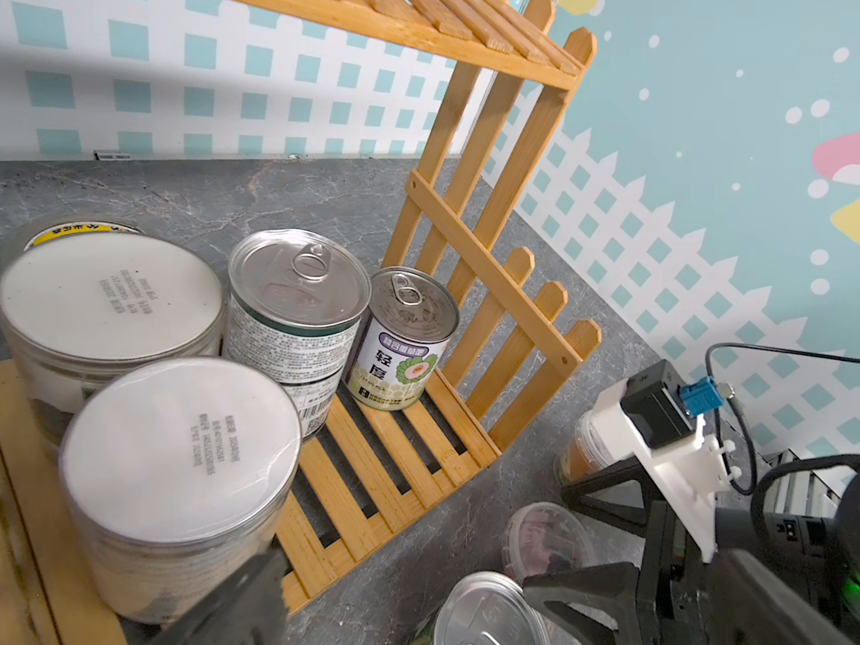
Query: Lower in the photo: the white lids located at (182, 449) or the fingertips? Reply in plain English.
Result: In the photo, the fingertips appear lower than the white lids located at (182, 449).
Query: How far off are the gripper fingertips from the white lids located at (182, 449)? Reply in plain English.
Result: From the end effector fingertips to the white lids located at (182, 449) it is 15.4 centimeters.
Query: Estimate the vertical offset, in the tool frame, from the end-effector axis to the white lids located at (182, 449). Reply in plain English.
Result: The TCP, moving up or down in the gripper's frame to center on the white lids located at (182, 449), needs to go 3.4 centimeters down.
